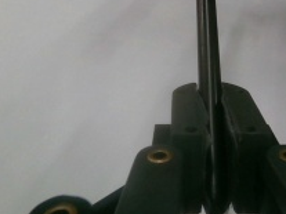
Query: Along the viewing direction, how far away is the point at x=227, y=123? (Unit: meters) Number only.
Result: 0.087
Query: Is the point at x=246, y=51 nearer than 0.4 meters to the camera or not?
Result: Yep
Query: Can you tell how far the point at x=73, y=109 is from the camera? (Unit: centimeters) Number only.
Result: 23.4
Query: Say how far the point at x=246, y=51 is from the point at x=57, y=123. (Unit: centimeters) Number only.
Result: 19.7
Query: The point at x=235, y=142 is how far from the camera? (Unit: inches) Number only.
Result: 3.0
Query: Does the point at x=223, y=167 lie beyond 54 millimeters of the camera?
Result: Yep
